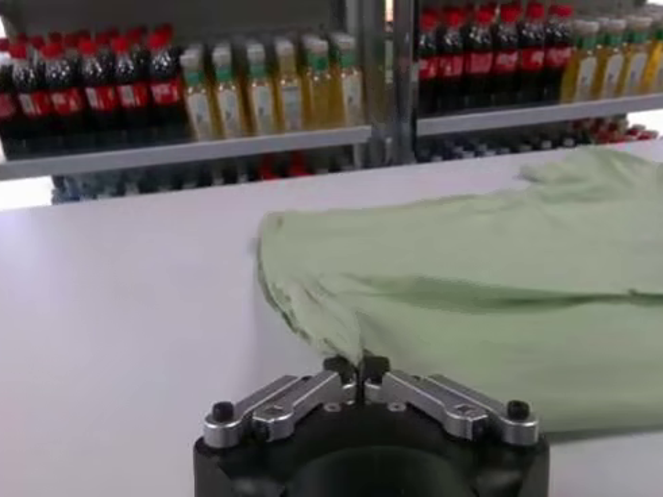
- front-most of pixel (x=557, y=58), pixel (x=616, y=169): pixel (x=616, y=169)
- distance from camera to pixel (x=489, y=69): 1.12 meters
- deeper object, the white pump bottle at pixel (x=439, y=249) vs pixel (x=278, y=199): no white pump bottle in view
